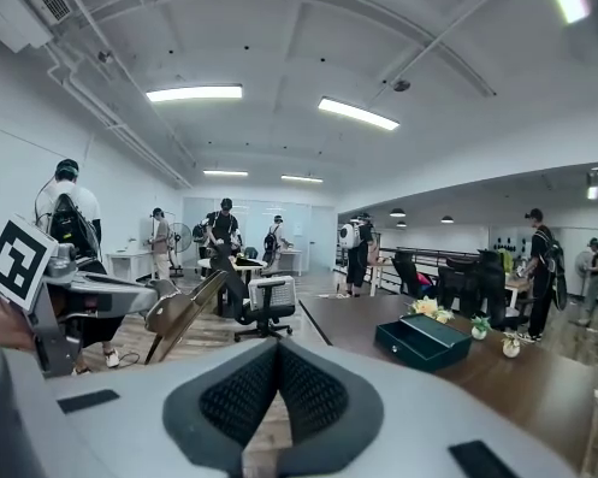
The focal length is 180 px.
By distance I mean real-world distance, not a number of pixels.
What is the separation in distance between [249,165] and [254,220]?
5.989 ft

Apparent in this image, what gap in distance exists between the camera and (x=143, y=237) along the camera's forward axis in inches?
136.39

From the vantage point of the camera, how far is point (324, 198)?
6308mm

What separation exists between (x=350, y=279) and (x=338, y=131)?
3.401 meters

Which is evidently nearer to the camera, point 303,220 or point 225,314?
point 225,314

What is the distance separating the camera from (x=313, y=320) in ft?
2.505

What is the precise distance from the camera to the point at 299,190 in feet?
19.872

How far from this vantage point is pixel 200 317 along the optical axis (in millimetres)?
2095

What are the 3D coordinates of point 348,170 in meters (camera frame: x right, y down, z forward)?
(1.663, -2.296, 5.873)

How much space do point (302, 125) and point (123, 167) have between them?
4.004m

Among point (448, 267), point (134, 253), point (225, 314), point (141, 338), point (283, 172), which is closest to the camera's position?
point (141, 338)

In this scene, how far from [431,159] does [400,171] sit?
85.5cm

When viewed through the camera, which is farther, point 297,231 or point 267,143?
point 297,231

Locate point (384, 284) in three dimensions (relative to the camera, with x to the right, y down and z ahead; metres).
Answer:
(2.191, 1.140, 4.360)

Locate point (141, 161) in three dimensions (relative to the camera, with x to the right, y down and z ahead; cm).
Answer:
(-362.7, -187.7, 320.4)

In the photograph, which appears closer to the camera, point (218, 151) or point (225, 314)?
point (225, 314)

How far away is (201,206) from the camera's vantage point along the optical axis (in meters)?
5.175

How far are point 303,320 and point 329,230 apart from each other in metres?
5.540

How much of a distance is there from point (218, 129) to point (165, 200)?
2.522 m

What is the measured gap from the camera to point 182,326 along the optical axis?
0.184 metres

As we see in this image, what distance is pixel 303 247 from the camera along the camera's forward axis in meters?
6.158

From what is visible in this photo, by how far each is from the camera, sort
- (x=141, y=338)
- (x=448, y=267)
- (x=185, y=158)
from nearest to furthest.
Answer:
(x=141, y=338) < (x=448, y=267) < (x=185, y=158)

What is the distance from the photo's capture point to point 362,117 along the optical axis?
7.363 feet
